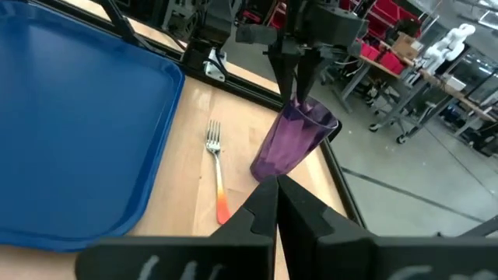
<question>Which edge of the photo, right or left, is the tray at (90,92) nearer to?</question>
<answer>left</answer>
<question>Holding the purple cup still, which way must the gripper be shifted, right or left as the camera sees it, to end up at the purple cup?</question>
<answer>right</answer>
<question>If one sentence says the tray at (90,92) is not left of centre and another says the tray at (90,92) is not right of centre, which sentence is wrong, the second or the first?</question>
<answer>the first</answer>
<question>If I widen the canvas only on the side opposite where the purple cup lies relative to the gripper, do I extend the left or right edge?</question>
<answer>left</answer>
